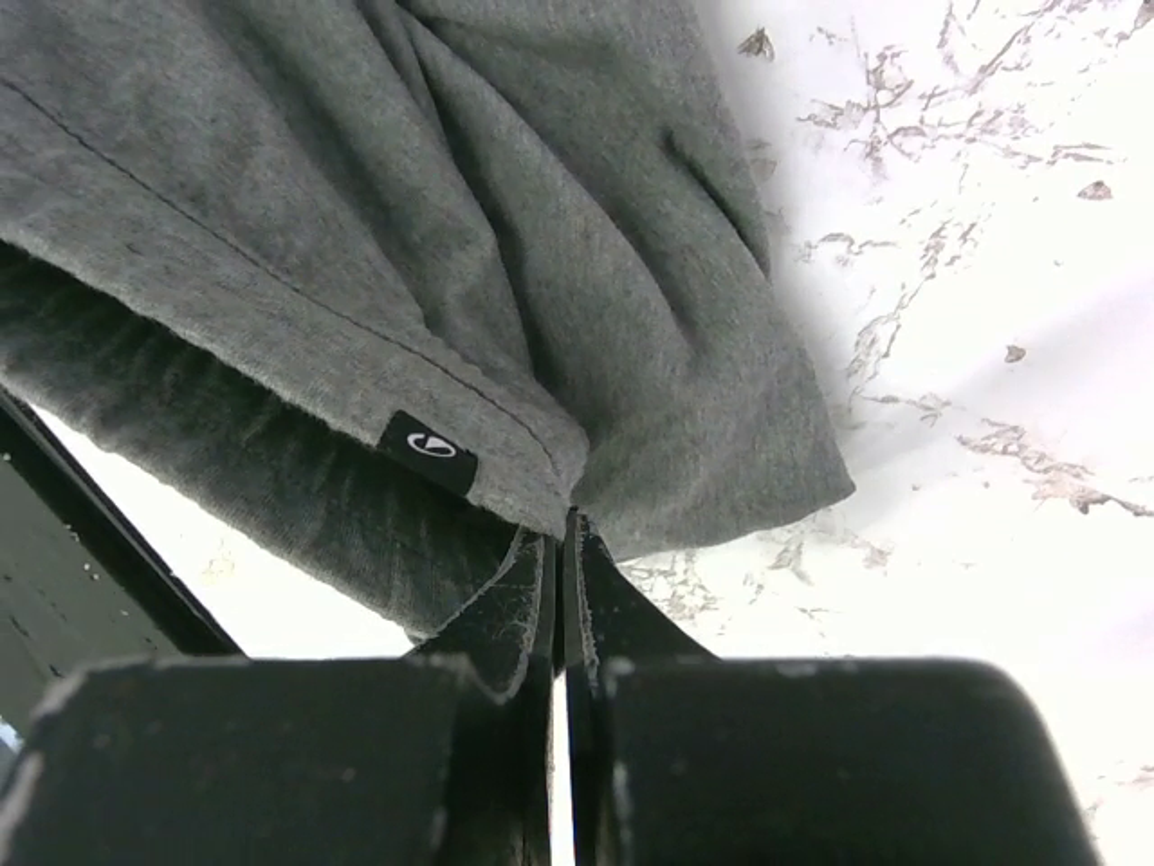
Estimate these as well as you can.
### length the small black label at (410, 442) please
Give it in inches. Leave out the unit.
0.8

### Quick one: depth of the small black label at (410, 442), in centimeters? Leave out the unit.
13.7

